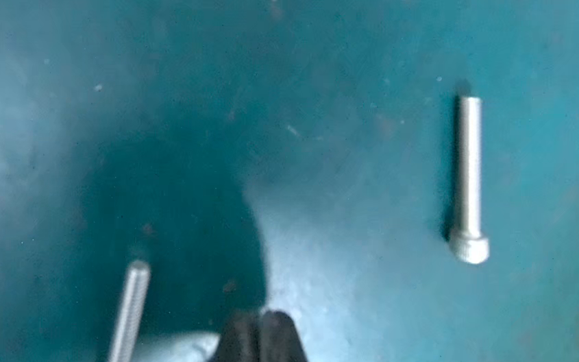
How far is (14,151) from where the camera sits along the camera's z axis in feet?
0.261

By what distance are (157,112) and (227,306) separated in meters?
0.042

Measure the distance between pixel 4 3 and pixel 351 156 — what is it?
0.233ft

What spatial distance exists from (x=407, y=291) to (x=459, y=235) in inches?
0.68

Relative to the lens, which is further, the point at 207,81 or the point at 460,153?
the point at 460,153

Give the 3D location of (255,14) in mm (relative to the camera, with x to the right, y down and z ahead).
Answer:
(-7, -30, 83)

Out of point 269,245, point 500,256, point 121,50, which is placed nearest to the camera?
point 121,50

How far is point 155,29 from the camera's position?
0.079 m

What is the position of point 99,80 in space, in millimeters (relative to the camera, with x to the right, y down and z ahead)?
(-34, -17, 79)

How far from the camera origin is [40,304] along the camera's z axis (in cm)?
9.1

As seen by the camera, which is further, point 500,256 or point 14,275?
point 500,256

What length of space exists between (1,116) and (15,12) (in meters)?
0.017

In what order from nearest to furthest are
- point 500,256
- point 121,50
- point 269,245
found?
1. point 121,50
2. point 269,245
3. point 500,256

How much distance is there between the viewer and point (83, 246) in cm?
8.9

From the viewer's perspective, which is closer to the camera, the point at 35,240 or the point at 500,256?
the point at 35,240

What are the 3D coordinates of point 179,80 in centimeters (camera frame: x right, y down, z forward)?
(-2.1, -1.8, 8.4)

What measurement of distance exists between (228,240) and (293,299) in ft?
0.066

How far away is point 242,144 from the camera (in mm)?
92

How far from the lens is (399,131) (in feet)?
0.332

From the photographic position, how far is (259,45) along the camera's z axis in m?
0.086

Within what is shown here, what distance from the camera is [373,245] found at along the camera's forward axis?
0.357 feet

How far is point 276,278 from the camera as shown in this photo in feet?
0.342
